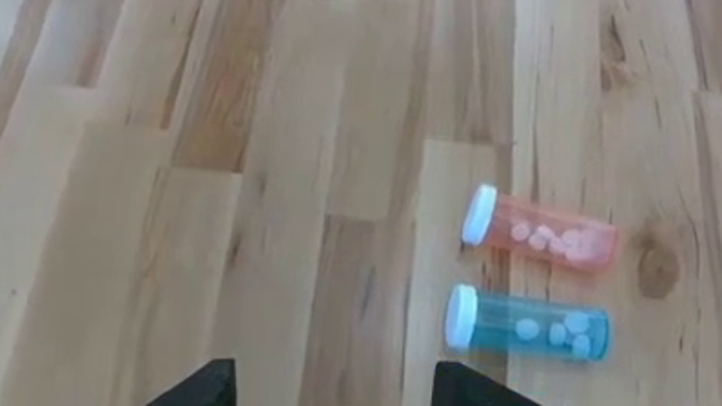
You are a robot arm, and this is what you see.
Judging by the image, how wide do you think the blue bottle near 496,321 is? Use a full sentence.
The blue bottle near 496,321 measures 23 mm across.
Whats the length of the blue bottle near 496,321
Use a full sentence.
From one end to the other, the blue bottle near 496,321 is roughly 66 mm.
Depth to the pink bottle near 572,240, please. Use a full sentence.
The camera's distance to the pink bottle near 572,240 comes out to 263 mm.
